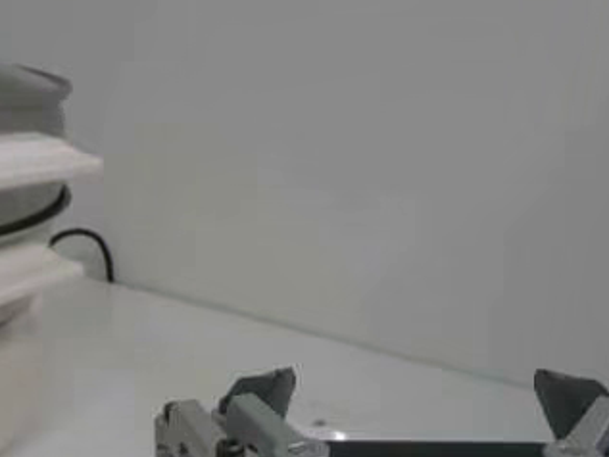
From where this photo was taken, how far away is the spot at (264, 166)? Maybe 0.620 meters.
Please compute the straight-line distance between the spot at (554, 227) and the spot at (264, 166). Roughly 0.278 meters in a straight line.
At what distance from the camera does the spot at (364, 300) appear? 0.607 meters, roughly.
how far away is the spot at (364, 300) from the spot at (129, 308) Around 0.234 meters.
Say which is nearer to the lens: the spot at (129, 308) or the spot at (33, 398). The spot at (33, 398) is closer to the camera.
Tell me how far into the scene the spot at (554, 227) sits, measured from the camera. Close to 0.525 meters.
